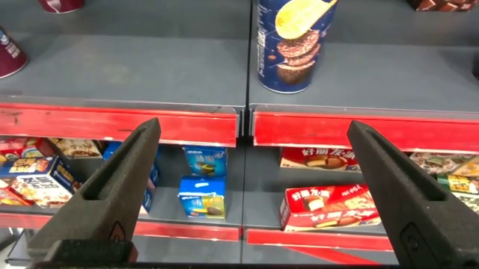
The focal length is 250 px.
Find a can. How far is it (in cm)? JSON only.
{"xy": [295, 21], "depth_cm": 22.6}
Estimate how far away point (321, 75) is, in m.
0.31
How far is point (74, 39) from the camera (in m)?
0.36
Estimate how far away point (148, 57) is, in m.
0.34
